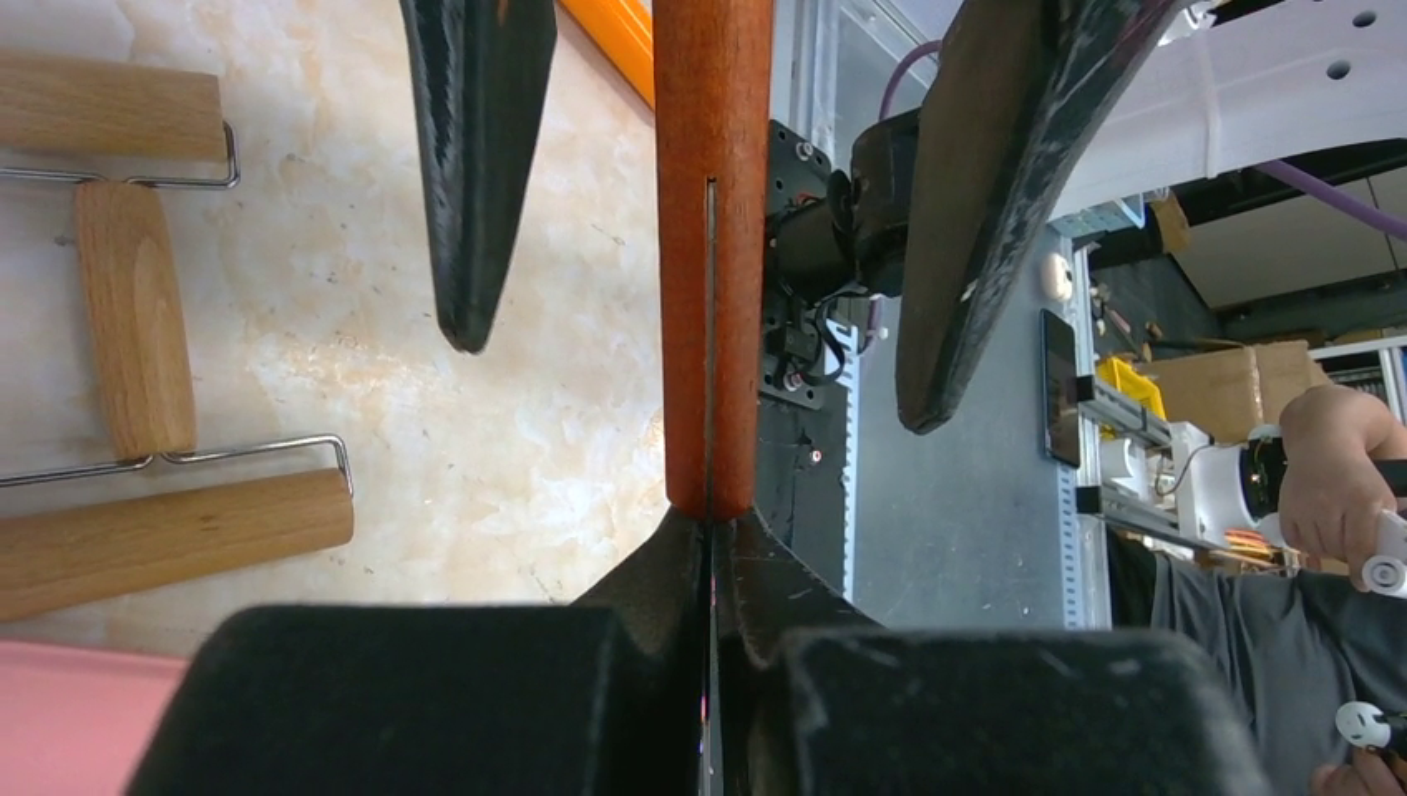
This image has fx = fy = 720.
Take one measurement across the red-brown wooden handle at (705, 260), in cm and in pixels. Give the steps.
Actual size ≈ 1.4 cm
Endpoints: (661, 260), (760, 260)
Size in the image = 760 − 661 = 99 px
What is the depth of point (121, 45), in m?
0.261
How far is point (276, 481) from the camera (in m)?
0.254
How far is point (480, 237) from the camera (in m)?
0.097
